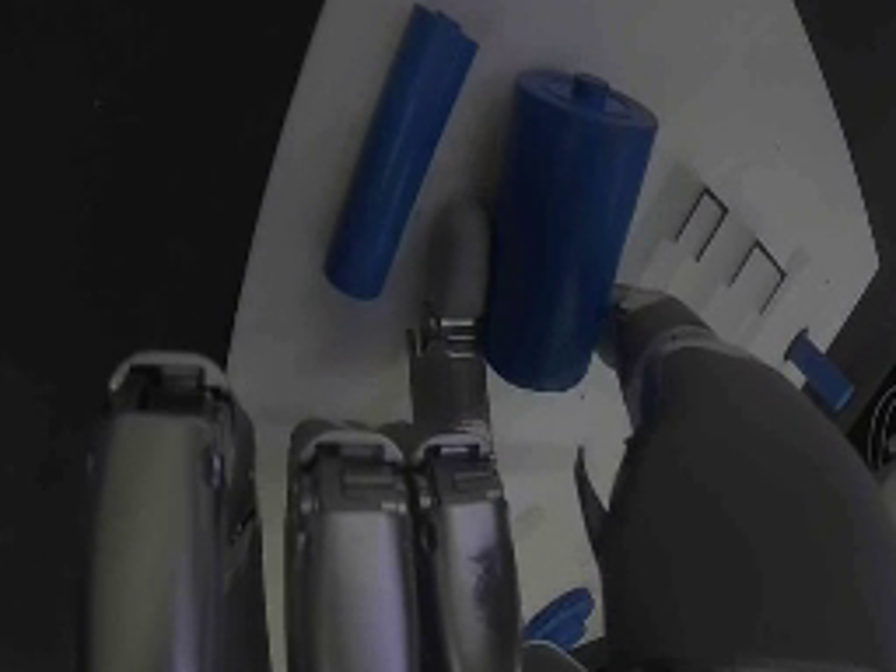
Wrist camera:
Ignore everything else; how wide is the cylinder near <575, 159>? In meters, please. 0.029m
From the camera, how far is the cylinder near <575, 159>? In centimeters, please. 9.3cm
